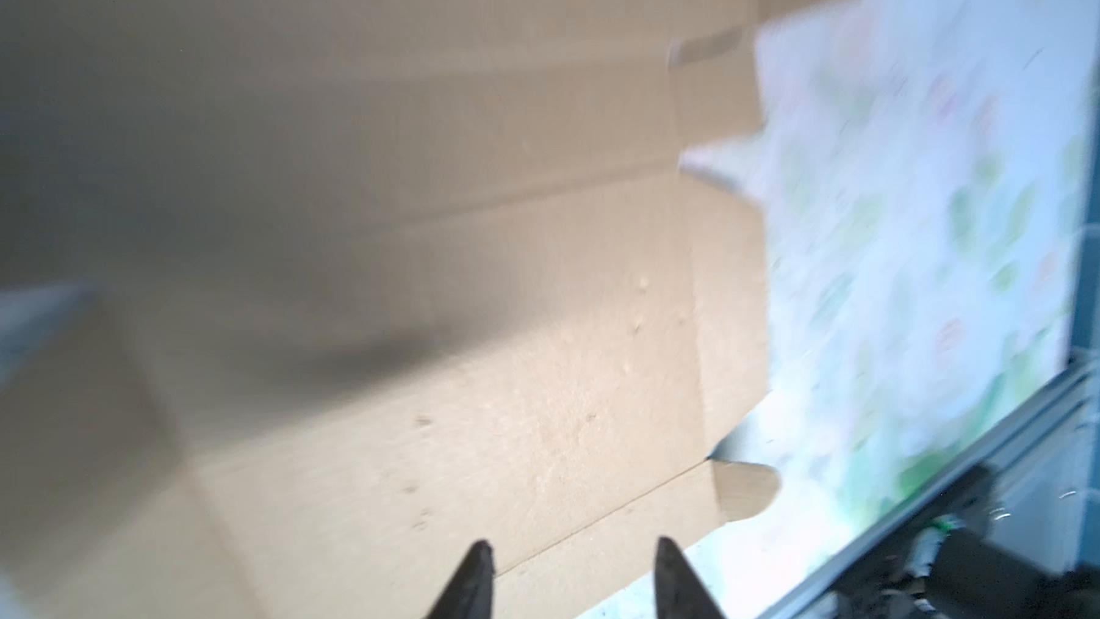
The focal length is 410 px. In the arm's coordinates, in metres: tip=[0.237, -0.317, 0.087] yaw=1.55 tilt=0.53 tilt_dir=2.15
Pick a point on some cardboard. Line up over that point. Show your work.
Cardboard: pixel (444, 364)
Where the gripper would land: (480, 426)
Offset right in the image ≈ -0.013 m
Offset up in the image ≈ 0.025 m
Image right, in the arm's axes = (cos(yaw), sin(yaw)) = (cos(1.55), sin(1.55)) = (0.021, 1.000)
Image up, in the arm's axes = (-sin(yaw), cos(yaw)) = (-1.000, 0.021)
Move = offset right * image right + offset up * image up = -0.013 * (0.021, 1.000) + 0.025 * (-1.000, 0.021) = (-0.025, -0.012) m
New position = tip + move = (0.237, -0.317) + (-0.025, -0.012) = (0.212, -0.329) m
Distance to move = sqrt((-0.025)^2 + (-0.012)^2) = 0.028 m
Lined up already (within 0.02 m)? 0.028 >= 0.02, so no
